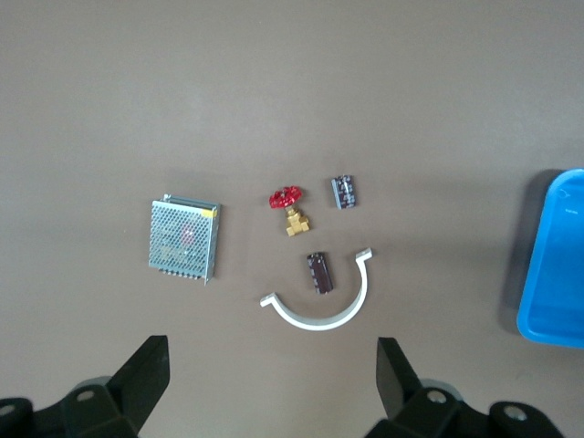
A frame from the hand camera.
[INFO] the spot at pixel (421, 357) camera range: 59.5 cm
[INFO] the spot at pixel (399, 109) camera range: 52.1 cm
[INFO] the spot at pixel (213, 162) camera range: 56.7 cm
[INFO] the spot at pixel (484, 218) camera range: 53.8 cm
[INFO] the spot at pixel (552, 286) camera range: 54.5 cm
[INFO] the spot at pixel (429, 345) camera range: 58.9 cm
